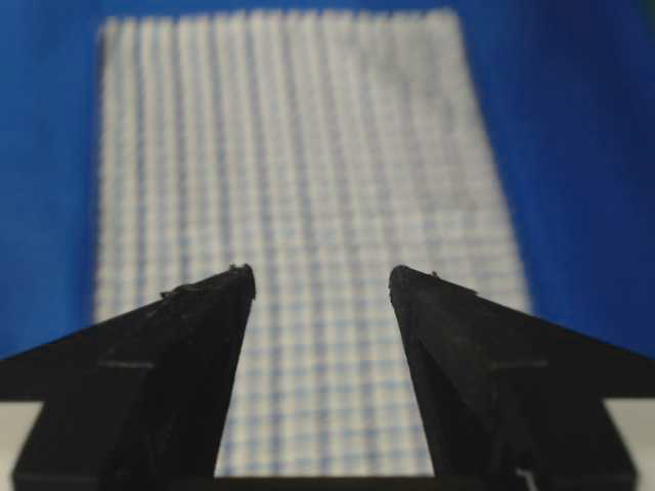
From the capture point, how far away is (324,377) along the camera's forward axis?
0.394m

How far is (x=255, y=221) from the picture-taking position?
0.437 m

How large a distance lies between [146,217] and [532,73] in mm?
311

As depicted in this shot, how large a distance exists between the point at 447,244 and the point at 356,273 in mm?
66

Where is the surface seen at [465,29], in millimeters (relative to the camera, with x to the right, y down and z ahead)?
(113, -180, 529)

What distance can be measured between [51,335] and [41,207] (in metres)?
0.090

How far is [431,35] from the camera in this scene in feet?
1.713

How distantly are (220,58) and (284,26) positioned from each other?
0.192 ft

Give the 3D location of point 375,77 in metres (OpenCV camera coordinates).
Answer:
(0.039, -0.134, 0.499)

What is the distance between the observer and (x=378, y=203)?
451 millimetres

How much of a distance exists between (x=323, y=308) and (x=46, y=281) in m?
0.170

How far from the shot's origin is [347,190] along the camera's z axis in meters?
0.453

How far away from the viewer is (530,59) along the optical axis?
1.705 feet

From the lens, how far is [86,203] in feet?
1.419

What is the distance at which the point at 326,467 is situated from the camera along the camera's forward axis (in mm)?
371

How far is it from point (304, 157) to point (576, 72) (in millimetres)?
230

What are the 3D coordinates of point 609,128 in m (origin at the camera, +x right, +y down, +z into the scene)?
(0.214, -0.095, 0.497)

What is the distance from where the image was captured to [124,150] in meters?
0.453
